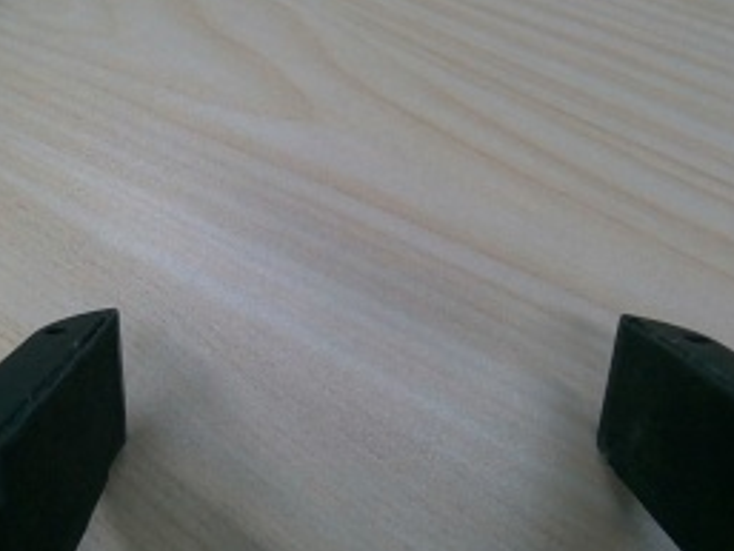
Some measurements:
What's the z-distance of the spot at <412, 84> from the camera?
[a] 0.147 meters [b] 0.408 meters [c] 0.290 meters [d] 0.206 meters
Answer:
a
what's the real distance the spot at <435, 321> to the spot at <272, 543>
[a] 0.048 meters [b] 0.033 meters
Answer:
a
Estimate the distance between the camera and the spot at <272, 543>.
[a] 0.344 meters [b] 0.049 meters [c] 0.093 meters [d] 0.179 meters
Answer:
c
